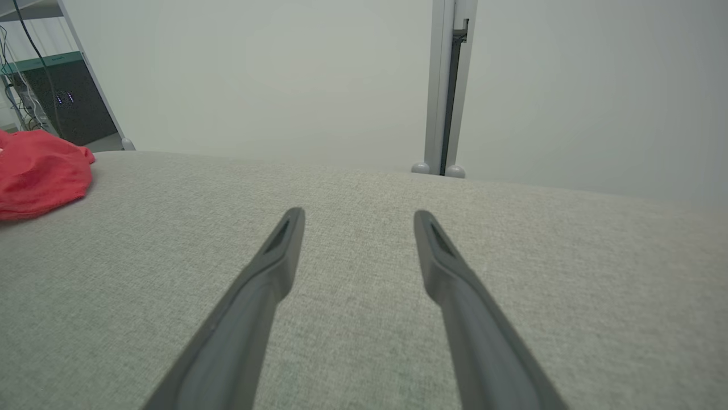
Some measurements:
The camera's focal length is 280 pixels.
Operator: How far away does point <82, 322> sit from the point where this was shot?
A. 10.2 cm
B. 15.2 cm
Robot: B. 15.2 cm
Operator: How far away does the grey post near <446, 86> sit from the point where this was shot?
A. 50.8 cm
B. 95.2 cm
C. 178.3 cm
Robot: A. 50.8 cm
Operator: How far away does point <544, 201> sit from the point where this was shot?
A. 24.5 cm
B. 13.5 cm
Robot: A. 24.5 cm
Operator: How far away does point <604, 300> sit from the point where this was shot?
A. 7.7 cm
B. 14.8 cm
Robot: B. 14.8 cm
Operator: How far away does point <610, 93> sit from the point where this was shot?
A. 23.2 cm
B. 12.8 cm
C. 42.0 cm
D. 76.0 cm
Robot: C. 42.0 cm
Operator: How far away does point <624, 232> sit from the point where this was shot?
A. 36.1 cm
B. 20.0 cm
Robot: B. 20.0 cm
